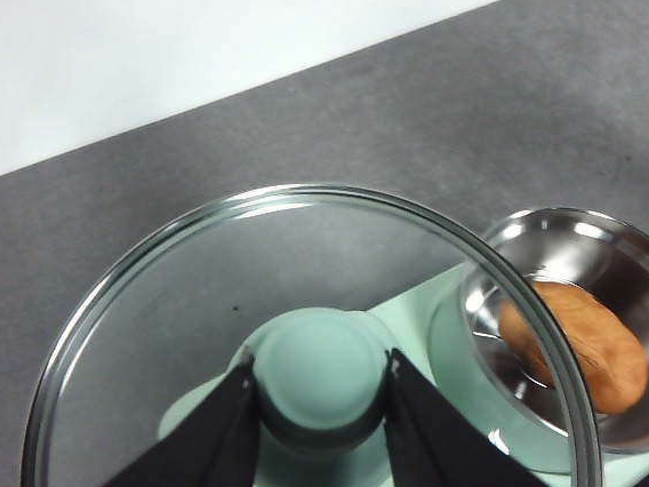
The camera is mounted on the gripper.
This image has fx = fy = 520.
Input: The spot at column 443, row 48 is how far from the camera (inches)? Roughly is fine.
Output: 25 inches
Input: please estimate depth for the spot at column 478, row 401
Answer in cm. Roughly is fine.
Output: 32 centimetres
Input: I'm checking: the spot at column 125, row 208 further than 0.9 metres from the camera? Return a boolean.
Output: false
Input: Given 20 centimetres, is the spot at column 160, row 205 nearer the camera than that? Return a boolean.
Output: false
